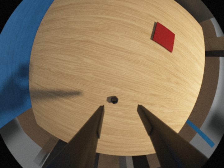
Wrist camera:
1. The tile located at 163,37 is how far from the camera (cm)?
~13.7 centimetres.
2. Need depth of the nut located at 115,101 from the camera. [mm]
~175 millimetres.
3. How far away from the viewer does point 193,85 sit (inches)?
~6.6 inches.
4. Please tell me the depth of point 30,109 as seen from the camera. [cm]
~108.8 centimetres.
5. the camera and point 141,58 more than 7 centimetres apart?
Yes.
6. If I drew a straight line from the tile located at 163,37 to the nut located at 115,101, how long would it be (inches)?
~8.2 inches.
